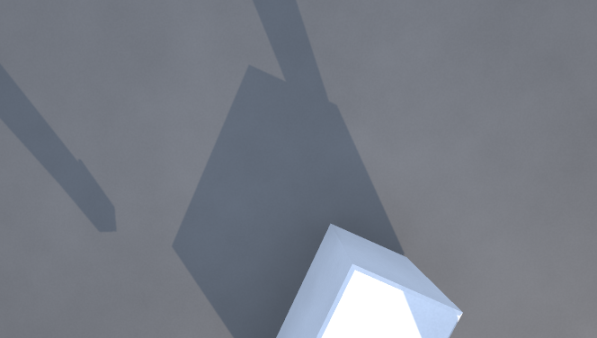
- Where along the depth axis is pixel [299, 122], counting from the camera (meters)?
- 0.167 m.
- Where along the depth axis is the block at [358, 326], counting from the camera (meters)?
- 0.117 m.
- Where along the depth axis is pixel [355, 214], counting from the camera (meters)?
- 0.171 m.
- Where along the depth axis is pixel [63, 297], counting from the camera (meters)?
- 0.169 m.
